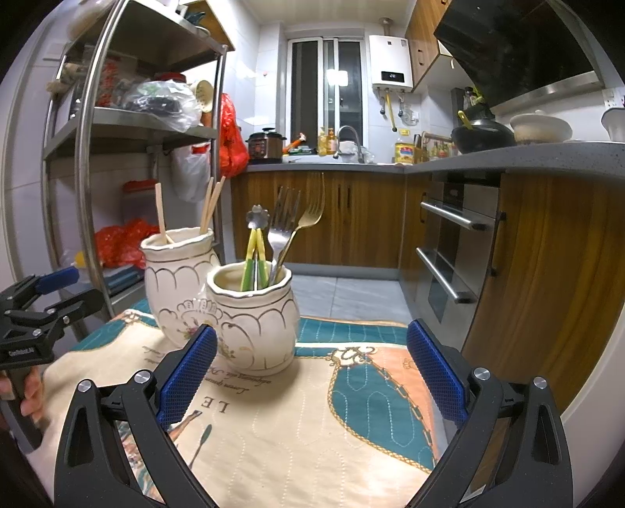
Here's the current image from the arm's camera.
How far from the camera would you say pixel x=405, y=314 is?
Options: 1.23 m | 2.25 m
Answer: 1.23 m
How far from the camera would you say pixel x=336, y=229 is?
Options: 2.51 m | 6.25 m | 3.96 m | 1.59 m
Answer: 1.59 m
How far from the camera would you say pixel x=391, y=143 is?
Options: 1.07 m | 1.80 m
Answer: 1.80 m
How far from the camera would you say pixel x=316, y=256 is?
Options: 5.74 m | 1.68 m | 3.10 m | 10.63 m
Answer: 1.68 m
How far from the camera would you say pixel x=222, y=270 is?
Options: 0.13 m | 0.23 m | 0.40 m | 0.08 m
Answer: 0.23 m
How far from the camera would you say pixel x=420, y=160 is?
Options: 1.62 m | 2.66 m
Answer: 1.62 m
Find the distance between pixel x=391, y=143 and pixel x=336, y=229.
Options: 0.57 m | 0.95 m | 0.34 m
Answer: 0.95 m
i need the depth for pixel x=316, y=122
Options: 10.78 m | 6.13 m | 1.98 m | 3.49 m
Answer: 1.98 m
